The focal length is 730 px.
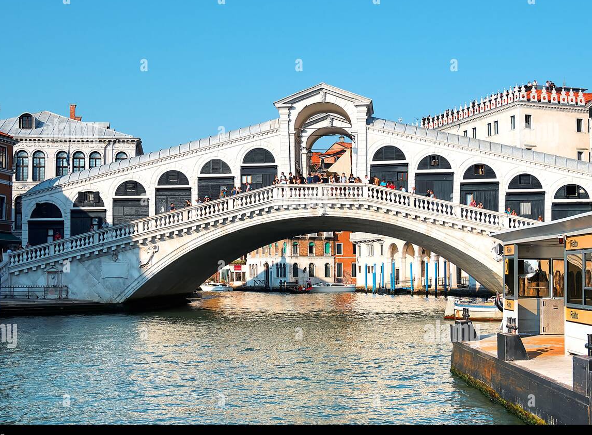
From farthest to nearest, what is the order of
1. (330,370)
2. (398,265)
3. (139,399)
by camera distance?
(398,265) > (330,370) > (139,399)

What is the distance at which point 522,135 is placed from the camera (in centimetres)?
5079

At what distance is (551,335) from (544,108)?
3881 centimetres

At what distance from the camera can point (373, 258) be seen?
64.5m

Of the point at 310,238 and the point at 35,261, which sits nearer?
the point at 35,261

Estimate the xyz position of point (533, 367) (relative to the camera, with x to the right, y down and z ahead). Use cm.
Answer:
(386, 244, 1176)

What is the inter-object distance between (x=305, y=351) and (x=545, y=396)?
1077cm

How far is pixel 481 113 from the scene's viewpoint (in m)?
55.5

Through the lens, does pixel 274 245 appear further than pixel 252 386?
Yes

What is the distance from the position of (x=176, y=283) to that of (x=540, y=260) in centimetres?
2489

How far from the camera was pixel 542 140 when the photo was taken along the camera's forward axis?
169ft

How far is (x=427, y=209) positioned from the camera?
30337 mm

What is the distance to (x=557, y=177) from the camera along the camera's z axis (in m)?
32.7

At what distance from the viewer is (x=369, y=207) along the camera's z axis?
30.7 m

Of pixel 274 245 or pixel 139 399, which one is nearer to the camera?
pixel 139 399

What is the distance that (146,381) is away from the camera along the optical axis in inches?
619

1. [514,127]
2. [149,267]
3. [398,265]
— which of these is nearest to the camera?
[149,267]

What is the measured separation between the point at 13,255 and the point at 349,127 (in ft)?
56.2

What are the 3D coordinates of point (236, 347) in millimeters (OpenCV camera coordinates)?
(-1765, 3835, 21476)

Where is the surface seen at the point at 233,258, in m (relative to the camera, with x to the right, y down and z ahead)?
(-3.52, 2.31, 41.06)

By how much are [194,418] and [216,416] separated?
38cm

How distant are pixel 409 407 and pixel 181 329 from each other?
14883mm

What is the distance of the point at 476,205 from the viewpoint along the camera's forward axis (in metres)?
33.6
